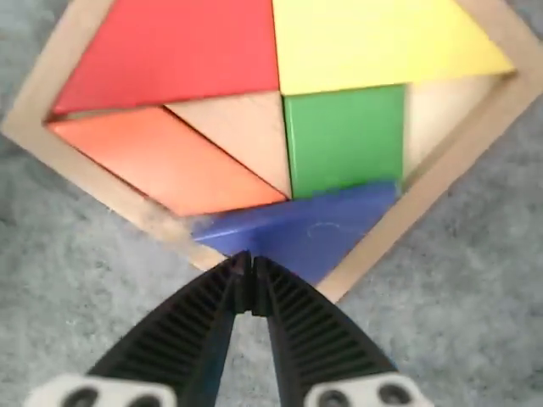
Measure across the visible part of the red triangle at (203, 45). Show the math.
Actual size ≈ 5.6 cm
Edge pixels: (81, 58), (274, 39)
Apparent size = sqrt((274 - 81)^2 + (58 - 39)^2) = 194 px
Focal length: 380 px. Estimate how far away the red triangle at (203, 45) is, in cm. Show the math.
Distance from the camera = focal length * actual size / apparent size = 380 * 5.6 / 194 = 11.0 cm
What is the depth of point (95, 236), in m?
0.138
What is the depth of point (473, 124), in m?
0.119
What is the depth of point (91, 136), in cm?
11.8
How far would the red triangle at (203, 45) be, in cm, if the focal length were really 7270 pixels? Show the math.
Distance from the camera = focal length * actual size / apparent size = 7270 * 5.6 / 194 = 209.9 cm
